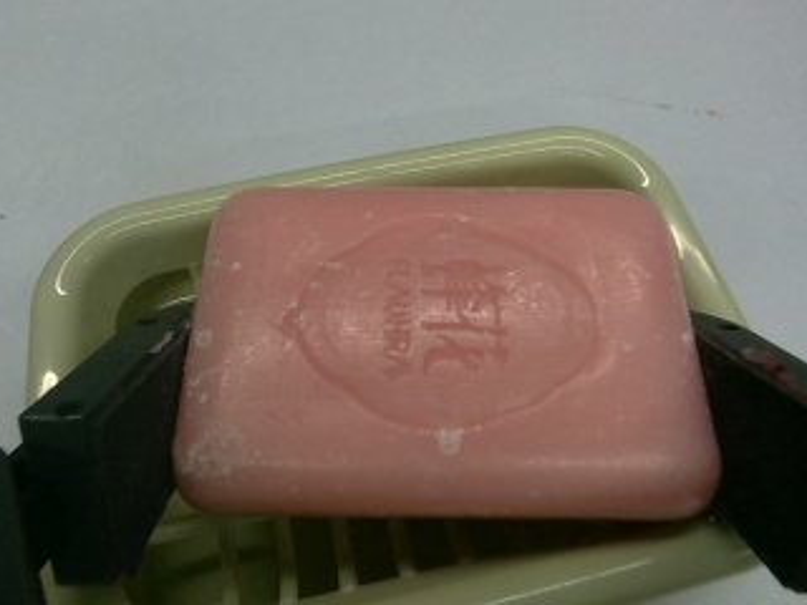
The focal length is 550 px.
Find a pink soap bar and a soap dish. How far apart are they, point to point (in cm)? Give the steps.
Pink soap bar: at (445, 366), depth: about 7.0 cm
Soap dish: at (122, 268), depth: about 10.4 cm
Gap across the image: about 5.9 cm
Depth gap = 10.4 - 7.0 = 3.4 cm
Total distance = sqrt(gap across the image^2 + depth gap^2) = sqrt(5.9^2 + 3.4^2) = 6.8 cm
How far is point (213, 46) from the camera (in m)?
0.168
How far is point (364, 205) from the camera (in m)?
0.081
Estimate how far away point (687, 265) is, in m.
0.098
